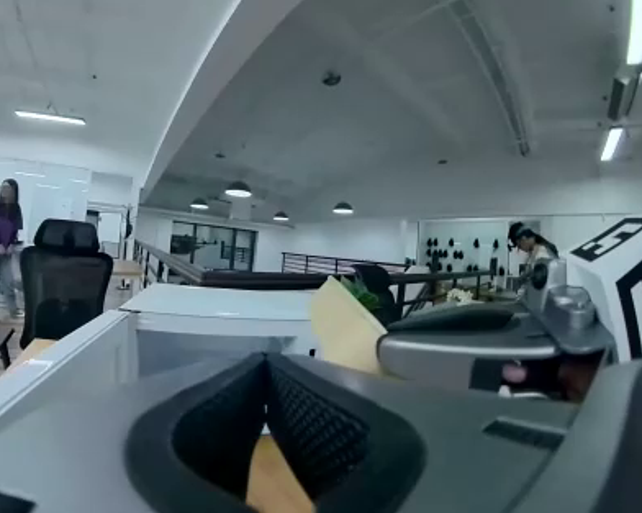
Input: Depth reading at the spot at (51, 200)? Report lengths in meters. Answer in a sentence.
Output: From where the picture was taken, the spot at (51, 200) is about 2.58 meters away.
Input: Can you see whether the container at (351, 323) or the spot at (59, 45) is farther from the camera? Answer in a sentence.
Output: In this photo, of the container at (351, 323) and the spot at (59, 45), the more distant one is the spot at (59, 45).
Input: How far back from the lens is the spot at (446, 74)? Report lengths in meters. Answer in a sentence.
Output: The picture puts the spot at (446, 74) at a depth of 2.58 meters.
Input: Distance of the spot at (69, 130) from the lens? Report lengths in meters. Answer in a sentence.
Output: The scene depth at the spot at (69, 130) is 2.59 meters.
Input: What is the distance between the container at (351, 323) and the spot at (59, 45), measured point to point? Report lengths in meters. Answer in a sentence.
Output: A straight line from the container at (351, 323) to the spot at (59, 45) would be 4.28 meters long.
